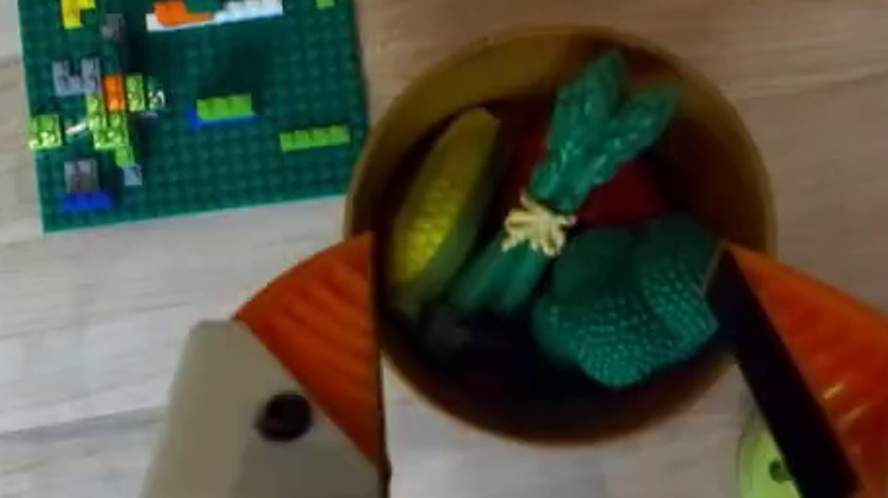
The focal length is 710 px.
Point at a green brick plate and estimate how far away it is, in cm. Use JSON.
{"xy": [191, 59], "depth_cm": 35.3}
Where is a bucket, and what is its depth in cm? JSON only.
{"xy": [727, 146], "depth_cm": 24.3}
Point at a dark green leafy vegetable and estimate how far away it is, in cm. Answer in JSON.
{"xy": [594, 123], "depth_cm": 23.7}
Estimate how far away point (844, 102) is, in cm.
32.9
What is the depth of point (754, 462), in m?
0.300
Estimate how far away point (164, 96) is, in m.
0.352
